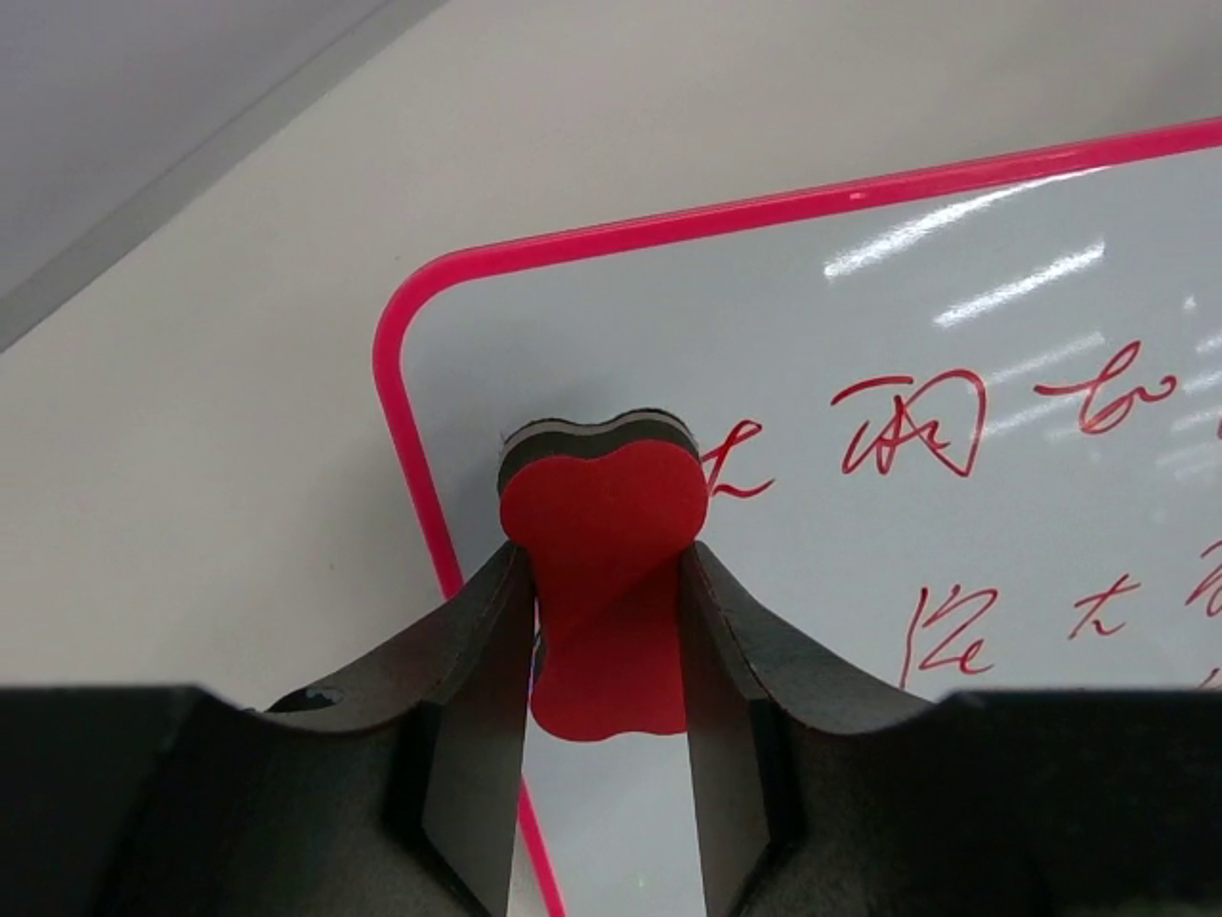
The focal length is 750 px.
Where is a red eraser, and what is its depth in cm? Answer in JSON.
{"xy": [600, 509], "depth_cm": 13.5}
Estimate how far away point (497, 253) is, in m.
0.157
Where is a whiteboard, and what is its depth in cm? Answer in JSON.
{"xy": [993, 289], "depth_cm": 17.3}
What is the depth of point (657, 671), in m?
0.149
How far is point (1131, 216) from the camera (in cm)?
17.1
